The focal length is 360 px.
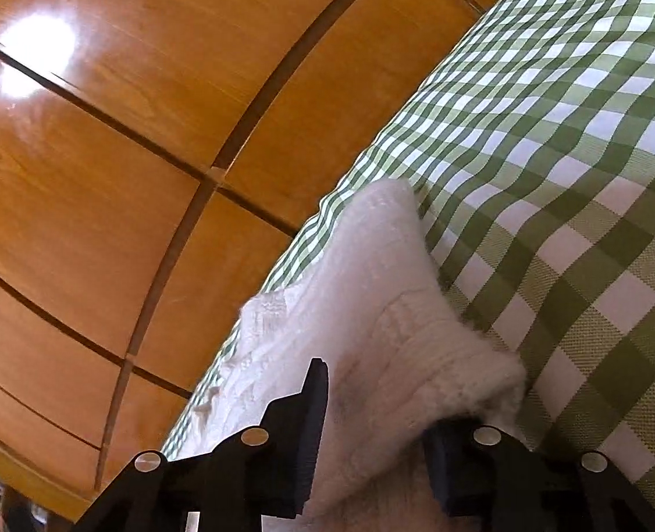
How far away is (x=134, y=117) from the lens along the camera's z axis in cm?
39.8

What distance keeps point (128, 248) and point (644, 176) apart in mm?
570

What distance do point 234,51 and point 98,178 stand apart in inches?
10.06

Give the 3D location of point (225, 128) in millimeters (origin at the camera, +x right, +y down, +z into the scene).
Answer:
(-132, -173, 420)

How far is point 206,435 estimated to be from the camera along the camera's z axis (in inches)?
12.12

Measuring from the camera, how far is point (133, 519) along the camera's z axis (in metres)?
0.05

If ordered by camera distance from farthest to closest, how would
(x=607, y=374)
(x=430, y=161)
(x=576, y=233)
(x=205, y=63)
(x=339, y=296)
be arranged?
(x=205, y=63)
(x=430, y=161)
(x=339, y=296)
(x=576, y=233)
(x=607, y=374)

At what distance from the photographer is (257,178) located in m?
0.45

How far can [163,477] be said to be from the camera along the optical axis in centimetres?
6.6

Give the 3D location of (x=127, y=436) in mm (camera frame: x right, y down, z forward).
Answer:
(-488, 391, 688)

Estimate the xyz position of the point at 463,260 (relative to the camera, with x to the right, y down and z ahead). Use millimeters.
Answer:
(55, -3, 138)

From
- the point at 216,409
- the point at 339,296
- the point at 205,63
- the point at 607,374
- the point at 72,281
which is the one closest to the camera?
the point at 607,374

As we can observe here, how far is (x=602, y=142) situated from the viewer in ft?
0.34

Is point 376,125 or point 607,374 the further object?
point 376,125

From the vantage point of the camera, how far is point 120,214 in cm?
45.8

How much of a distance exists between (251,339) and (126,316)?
407 millimetres

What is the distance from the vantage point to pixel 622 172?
0.09 metres

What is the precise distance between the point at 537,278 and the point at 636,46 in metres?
0.14

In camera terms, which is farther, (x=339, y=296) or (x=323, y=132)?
(x=323, y=132)

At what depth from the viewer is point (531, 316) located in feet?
0.31

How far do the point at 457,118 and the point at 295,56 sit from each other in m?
0.25

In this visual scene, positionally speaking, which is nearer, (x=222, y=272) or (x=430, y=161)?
(x=430, y=161)

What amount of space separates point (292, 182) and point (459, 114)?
0.27 meters
